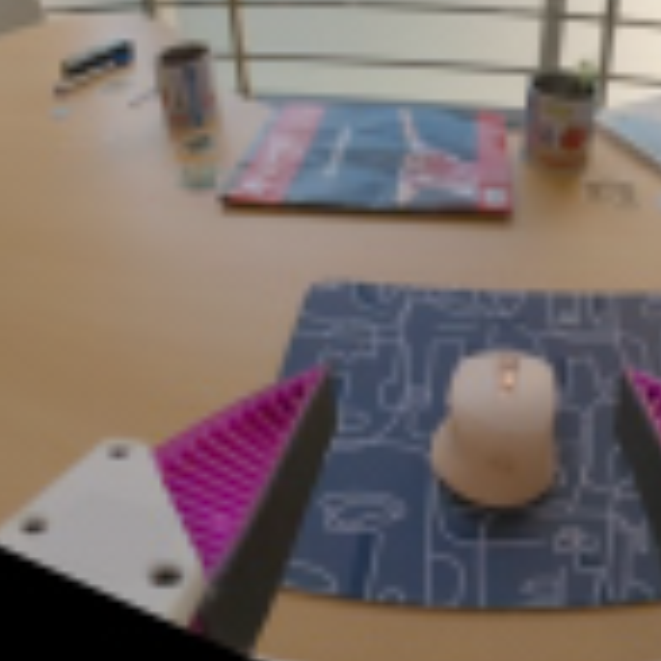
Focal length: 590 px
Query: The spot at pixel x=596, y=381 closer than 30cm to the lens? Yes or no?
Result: No
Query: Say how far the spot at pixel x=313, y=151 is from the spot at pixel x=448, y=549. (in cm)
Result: It's about 44.5cm.
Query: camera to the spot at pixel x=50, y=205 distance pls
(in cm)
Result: It's 60.1cm away.
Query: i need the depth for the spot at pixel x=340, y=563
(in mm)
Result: Depth: 321mm.
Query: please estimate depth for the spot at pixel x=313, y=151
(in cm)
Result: 61.9cm from the camera.
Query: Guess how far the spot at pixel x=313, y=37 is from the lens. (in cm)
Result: The camera is 194.4cm from the spot at pixel x=313, y=37.
